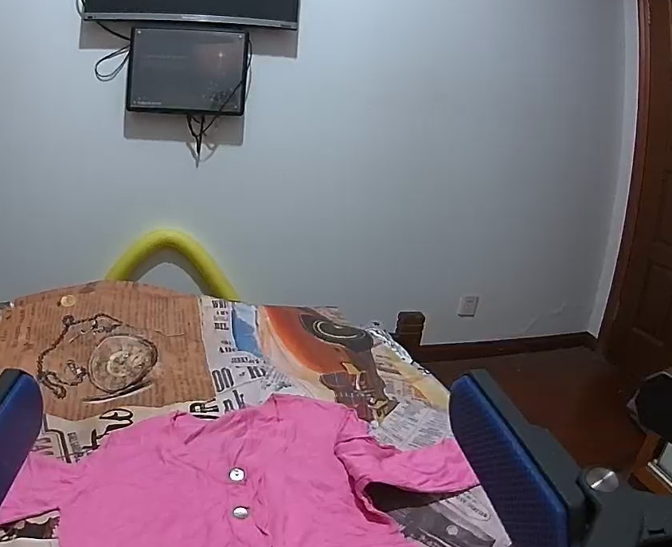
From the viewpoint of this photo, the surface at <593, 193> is 221.3 centimetres away.
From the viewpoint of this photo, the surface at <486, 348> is 225.2 centimetres away.
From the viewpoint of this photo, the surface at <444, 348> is 218.0 centimetres away.
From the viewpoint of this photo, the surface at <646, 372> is 207.6 centimetres away.
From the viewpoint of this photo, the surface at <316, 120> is 170.1 centimetres away.
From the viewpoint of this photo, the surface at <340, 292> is 193.9 centimetres away.
